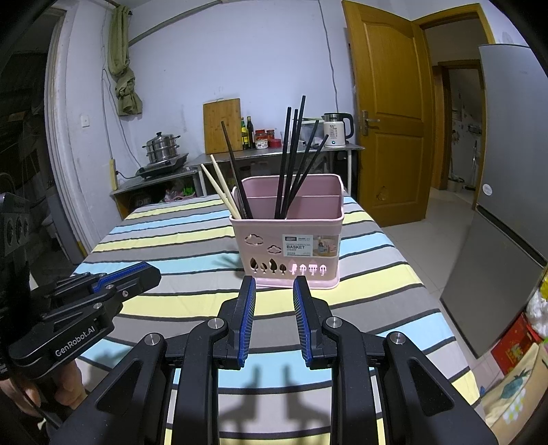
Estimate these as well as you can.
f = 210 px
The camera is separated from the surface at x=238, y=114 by 146 centimetres.
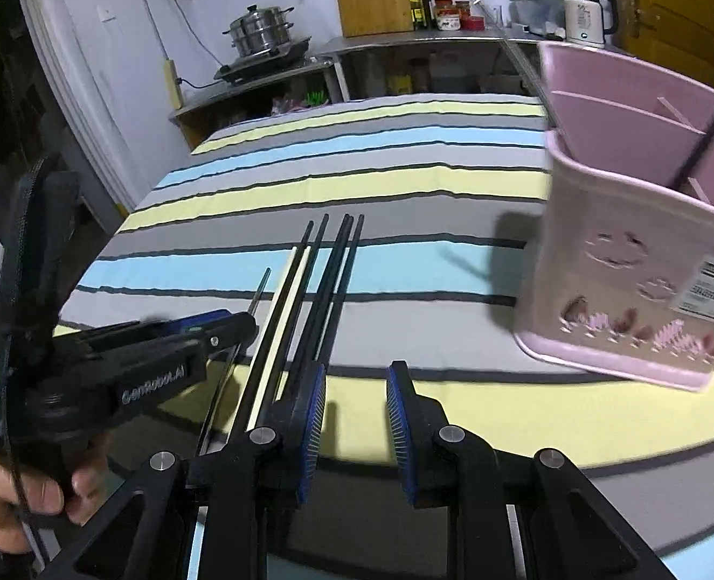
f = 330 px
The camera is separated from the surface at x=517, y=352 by 16 centimetres.
